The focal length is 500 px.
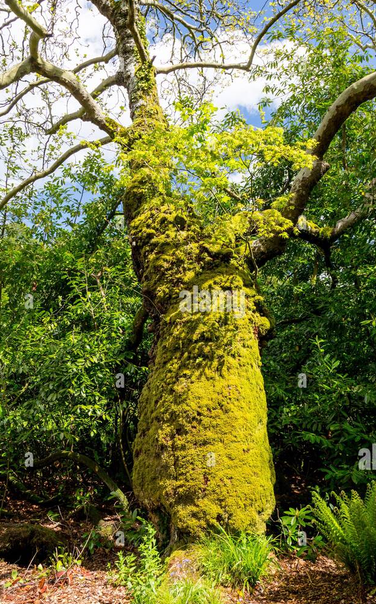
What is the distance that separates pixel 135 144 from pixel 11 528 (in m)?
4.41

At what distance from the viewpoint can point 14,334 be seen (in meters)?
6.22

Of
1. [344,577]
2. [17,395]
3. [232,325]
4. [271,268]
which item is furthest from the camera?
[271,268]

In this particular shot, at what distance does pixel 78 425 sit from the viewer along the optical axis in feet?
18.8

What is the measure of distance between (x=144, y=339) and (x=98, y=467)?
1.84 m

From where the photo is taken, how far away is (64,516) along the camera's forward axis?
646 cm

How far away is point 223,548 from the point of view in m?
4.08

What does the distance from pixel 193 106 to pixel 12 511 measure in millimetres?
5525

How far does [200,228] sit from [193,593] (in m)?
3.63

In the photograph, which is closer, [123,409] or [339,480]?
[339,480]

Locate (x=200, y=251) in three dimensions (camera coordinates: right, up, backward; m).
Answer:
(0.14, 0.55, -5.53)

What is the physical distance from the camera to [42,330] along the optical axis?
6.22 m

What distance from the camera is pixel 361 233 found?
21.3 feet

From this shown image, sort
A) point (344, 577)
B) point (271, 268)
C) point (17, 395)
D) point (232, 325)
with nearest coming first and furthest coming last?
point (344, 577), point (232, 325), point (17, 395), point (271, 268)

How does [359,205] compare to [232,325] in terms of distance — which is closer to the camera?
[232,325]

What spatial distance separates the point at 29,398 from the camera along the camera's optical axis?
6.09m

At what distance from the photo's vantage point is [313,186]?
611 centimetres

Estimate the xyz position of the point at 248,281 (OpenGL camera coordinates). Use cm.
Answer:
(67, 22, -552)

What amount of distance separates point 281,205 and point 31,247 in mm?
3879

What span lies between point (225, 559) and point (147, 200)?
392 centimetres

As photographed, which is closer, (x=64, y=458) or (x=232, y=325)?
(x=232, y=325)

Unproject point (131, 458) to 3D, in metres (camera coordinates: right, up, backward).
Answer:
(-0.75, -2.07, -6.54)

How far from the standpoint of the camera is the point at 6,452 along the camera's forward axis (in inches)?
236
